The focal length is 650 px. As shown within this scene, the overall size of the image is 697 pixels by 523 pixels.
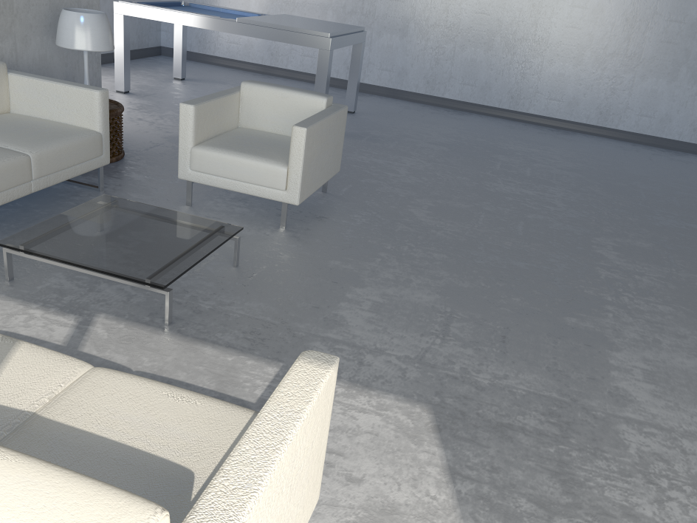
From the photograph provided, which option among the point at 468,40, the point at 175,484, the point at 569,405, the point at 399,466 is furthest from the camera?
the point at 468,40

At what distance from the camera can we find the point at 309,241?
3605 mm

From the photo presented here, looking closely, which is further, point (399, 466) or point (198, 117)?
point (198, 117)

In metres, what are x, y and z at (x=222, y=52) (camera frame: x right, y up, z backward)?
(-1.61, 2.67, -8.37)

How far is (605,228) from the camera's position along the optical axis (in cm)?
447

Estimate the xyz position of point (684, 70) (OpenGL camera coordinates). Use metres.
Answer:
(3.60, 2.04, -6.99)

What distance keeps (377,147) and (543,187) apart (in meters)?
1.44

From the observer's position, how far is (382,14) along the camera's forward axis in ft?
25.1

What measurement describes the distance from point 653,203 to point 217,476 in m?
4.95

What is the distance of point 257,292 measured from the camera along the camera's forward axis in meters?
2.98

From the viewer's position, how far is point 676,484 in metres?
2.15

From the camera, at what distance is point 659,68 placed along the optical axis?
7.05 metres

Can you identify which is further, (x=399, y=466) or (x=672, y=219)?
(x=672, y=219)

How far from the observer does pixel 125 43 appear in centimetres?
610

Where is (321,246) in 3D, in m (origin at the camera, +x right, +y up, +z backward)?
(-0.15, 0.08, -3.56)

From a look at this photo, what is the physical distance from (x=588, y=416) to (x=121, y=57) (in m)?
5.39

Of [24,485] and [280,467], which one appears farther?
[280,467]

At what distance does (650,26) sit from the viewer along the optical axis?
22.7ft

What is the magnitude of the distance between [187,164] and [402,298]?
1513 mm

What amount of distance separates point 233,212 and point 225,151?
0.38 metres

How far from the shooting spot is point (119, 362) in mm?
2366

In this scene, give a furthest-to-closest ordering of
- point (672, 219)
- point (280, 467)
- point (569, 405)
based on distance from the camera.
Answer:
1. point (672, 219)
2. point (569, 405)
3. point (280, 467)

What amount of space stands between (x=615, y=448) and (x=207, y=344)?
1.54 meters
